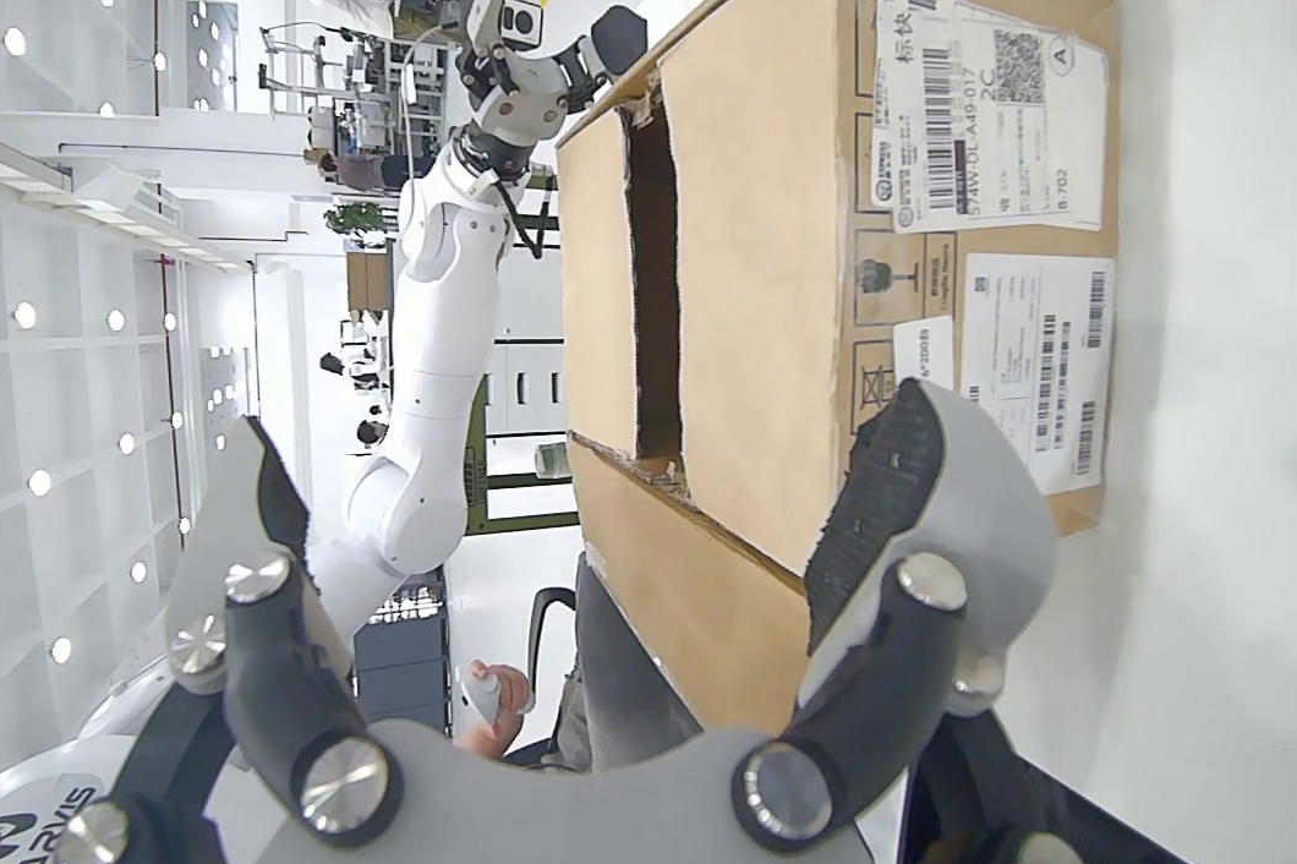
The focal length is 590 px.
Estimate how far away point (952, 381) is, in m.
0.219
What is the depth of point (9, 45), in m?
4.426
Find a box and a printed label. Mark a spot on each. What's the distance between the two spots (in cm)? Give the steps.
Box: at (748, 295), depth ≈ 24.5 cm
Printed label: at (1035, 317), depth ≈ 22.9 cm
Difference in the image plane ≈ 11.8 cm
Depth difference = 24.5 − 22.9 = 1.6 cm
Straight-line distance = √(difference in the image plane² + depth difference²) = √(11.8² + 1.6²) = 11.9 cm
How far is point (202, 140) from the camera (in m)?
5.285
